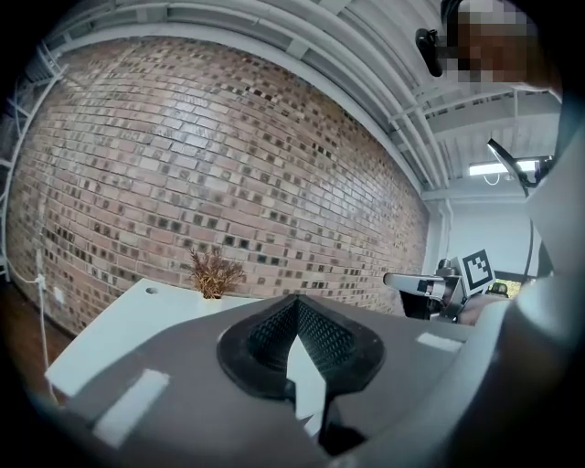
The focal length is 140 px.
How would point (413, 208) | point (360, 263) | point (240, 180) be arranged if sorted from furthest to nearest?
point (413, 208) > point (360, 263) > point (240, 180)

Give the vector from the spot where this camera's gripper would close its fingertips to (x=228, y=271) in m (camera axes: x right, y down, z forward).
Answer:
(-0.273, 0.109, 0.397)

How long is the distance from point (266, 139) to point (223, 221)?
50.9cm

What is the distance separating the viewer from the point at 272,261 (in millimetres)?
745

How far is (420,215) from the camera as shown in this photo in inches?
76.38

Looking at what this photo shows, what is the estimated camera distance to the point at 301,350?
393mm

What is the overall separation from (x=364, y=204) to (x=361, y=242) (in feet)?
1.08

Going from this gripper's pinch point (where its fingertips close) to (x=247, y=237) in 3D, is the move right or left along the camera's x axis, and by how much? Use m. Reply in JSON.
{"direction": "left", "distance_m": 0.247}

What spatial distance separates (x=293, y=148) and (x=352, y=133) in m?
0.67

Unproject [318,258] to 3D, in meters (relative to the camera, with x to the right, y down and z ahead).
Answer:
(0.158, 0.178, 0.887)

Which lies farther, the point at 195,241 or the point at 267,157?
the point at 267,157

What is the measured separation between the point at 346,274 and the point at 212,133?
1273 millimetres

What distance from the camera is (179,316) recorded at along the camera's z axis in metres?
0.36

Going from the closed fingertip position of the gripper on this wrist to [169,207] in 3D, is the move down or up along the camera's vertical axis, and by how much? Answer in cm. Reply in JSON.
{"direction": "up", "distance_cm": 15.9}

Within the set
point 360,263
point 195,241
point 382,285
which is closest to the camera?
point 195,241

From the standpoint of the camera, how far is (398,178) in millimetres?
1436

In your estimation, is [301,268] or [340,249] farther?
[340,249]

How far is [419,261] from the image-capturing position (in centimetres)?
205.1

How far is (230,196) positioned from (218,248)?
0.850 ft

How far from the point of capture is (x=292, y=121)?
2.438 feet

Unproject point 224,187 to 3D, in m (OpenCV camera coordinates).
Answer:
(-0.338, -0.210, 0.606)

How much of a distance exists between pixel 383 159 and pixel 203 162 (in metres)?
1.64

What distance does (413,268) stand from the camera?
1888 mm

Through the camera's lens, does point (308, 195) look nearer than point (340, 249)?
Yes

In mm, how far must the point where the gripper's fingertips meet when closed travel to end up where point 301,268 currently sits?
742

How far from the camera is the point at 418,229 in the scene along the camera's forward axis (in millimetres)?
1899

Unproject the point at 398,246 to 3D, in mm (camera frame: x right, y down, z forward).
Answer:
(1312, 190, 1486)
